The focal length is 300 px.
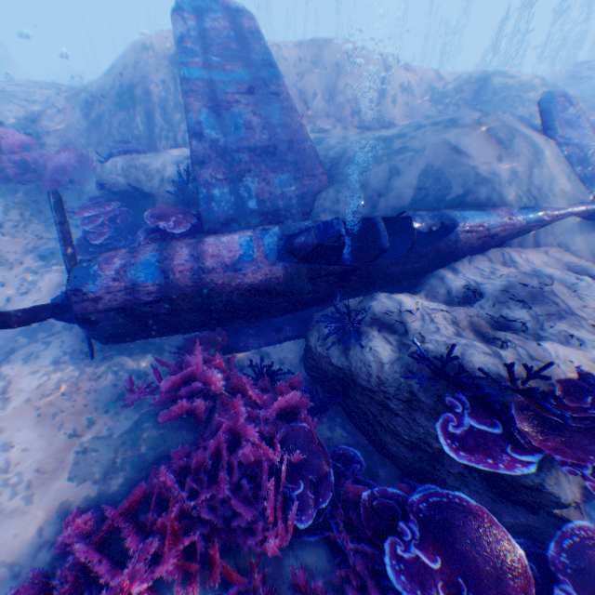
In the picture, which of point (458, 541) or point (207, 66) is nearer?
point (458, 541)

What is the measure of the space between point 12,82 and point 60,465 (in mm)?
15238

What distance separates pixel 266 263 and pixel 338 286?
1.16 m

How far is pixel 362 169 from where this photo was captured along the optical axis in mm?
5754

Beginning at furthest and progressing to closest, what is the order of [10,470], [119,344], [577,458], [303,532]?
[119,344] → [10,470] → [303,532] → [577,458]

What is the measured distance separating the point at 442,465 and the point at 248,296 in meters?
3.15

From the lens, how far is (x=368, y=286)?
15.4 feet

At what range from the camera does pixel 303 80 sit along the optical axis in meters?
8.33

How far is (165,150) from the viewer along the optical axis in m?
7.82

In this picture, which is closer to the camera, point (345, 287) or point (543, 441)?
point (543, 441)

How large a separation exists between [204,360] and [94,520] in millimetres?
2068

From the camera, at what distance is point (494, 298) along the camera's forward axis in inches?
152

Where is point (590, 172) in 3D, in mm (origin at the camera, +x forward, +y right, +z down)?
(5441, 5365, -2287)

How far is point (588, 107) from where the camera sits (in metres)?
7.69

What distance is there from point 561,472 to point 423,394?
1.24 meters

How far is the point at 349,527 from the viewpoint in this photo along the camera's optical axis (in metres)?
3.09

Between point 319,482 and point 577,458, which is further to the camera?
point 319,482

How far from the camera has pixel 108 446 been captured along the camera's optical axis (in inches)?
146

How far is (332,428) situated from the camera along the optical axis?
4168mm

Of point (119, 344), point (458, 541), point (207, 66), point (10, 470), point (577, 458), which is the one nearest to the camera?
point (577, 458)

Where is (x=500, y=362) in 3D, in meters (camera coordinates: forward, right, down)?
(2.91, 1.99, 0.63)

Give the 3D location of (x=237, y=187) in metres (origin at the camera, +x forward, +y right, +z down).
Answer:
(5.72, -1.15, -2.12)

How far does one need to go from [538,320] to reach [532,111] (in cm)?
731
